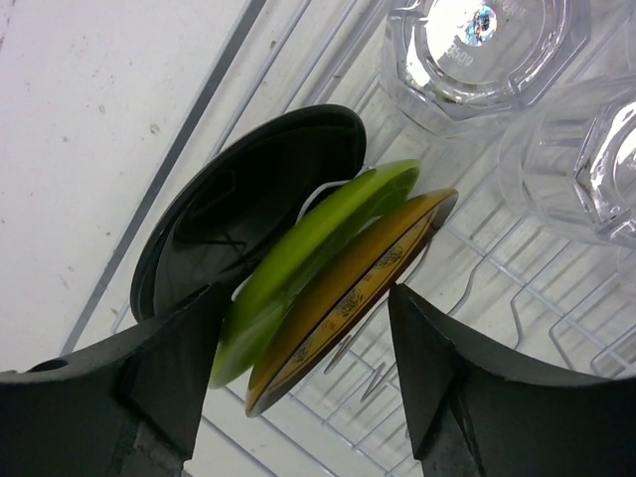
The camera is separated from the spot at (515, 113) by 5 in.
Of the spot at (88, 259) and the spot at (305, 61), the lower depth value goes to the spot at (305, 61).
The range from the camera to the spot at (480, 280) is 10 in.
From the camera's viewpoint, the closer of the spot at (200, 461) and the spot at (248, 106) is the spot at (248, 106).
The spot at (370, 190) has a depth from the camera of 6 in.
